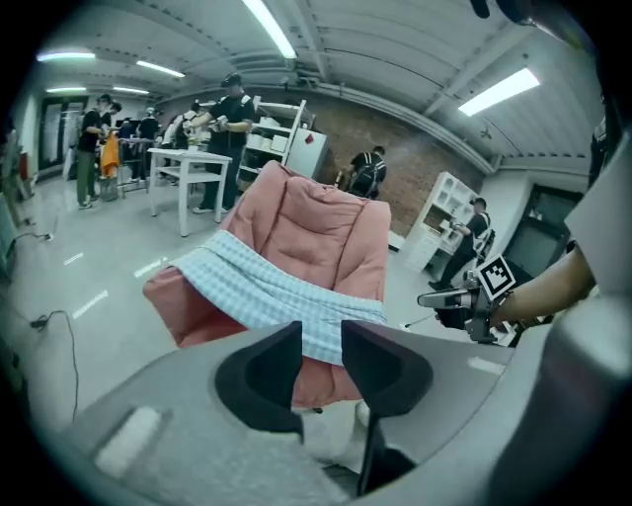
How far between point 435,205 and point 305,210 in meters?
2.90

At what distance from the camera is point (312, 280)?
64.4 cm

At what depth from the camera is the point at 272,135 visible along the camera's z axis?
2378 mm

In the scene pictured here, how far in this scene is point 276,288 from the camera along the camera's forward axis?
0.39 m

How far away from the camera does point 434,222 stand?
2.58 m

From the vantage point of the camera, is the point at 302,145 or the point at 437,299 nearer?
the point at 437,299

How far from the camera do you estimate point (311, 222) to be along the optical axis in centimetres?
68.0

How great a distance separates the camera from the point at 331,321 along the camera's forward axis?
371mm

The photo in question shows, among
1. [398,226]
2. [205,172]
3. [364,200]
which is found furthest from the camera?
[398,226]

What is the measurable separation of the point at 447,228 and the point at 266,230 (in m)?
3.25

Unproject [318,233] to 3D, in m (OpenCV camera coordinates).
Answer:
(-0.004, -0.066, 0.701)

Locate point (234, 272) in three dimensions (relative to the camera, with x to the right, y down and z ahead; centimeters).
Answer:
(-22.9, 6.7, 36.9)

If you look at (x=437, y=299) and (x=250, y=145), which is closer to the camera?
(x=437, y=299)

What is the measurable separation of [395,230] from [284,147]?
2727 millimetres

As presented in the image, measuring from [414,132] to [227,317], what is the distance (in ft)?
12.00

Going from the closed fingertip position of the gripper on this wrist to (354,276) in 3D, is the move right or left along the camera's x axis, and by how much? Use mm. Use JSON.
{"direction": "right", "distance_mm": 124}

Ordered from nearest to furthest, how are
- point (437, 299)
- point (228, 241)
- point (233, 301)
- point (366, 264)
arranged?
point (437, 299) < point (233, 301) < point (228, 241) < point (366, 264)

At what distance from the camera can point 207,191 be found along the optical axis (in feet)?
5.33

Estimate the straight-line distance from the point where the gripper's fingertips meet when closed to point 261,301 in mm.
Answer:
291

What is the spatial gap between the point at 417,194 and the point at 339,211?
287.1 centimetres

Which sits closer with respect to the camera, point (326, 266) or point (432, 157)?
point (326, 266)

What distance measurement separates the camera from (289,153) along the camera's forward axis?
228.1cm

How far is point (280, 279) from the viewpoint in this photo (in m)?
0.41

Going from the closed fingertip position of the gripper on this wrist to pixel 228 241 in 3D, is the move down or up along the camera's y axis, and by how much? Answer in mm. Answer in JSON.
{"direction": "up", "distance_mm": 72}

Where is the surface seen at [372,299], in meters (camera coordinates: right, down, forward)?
(0.173, 0.169, 0.451)

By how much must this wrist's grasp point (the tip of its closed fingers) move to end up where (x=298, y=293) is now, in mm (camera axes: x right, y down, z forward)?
(-66, 74, 297)

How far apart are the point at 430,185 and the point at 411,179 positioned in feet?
1.40
